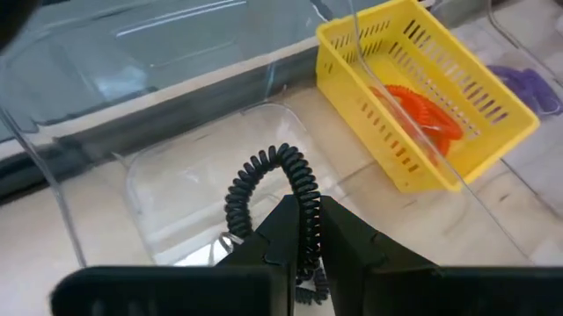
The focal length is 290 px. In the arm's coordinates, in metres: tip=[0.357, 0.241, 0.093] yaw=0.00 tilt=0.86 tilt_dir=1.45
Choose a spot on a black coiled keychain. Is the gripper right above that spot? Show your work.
Black coiled keychain: at (286, 157)
Going straight down, the gripper lands at: (278, 257)
Error right in the image ≈ -0.010 m, after correcting for the viewing angle (in raw pixels, the point is right of the landing spot)
Error up in the image ≈ 0.020 m
Image right, in the arm's axes = (cos(yaw), sin(yaw)) = (cos(0.00), sin(0.00)) = (1.000, 0.000)
Image up, in the arm's axes = (-sin(yaw), cos(yaw)) = (0.000, 1.000)
Move = error right × image right + error up × image up = -0.010 × (1.000, 0.000) + 0.020 × (0.000, 1.000) = (-0.010, 0.020) m
Goal = tip + move = (0.357, 0.241) + (-0.010, 0.020) = (0.347, 0.261) m
Length of the move = √((-0.010)² + 0.020²) = 0.022 m
Lined up (within 0.02 m)? 0.022 ≥ 0.02, so no
